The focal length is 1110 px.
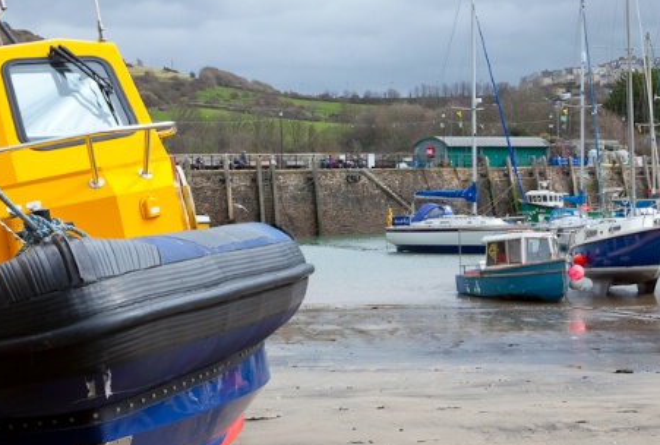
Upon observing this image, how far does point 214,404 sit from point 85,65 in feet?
7.77

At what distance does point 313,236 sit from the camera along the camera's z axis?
180ft

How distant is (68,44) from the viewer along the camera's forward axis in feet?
21.2

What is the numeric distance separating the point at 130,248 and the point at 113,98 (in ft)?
7.69

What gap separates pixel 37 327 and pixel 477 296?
19.7 metres

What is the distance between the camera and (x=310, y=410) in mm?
9033

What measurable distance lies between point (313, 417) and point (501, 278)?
1421 centimetres

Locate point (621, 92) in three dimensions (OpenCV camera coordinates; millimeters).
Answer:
(19606, -8711, 76848)

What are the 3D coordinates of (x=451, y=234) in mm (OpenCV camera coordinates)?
(4534, 475, 42068)

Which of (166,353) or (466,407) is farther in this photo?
(466,407)

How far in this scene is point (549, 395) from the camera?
9.64m

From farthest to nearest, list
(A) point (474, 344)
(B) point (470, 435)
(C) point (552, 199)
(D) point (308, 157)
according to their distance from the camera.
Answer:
1. (D) point (308, 157)
2. (C) point (552, 199)
3. (A) point (474, 344)
4. (B) point (470, 435)

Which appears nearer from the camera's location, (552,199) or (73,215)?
(73,215)

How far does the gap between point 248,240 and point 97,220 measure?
0.92 meters

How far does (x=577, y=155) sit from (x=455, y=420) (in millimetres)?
64787

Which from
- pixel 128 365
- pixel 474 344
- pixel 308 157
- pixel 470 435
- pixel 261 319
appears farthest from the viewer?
pixel 308 157

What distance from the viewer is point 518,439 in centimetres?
755

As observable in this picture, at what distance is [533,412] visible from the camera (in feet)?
28.4

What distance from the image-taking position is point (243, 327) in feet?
16.7

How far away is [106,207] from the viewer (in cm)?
566

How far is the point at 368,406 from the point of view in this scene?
9.16 meters

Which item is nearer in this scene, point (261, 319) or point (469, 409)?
point (261, 319)

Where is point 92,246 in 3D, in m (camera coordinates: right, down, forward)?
(-0.92, 0.09, 4.27)
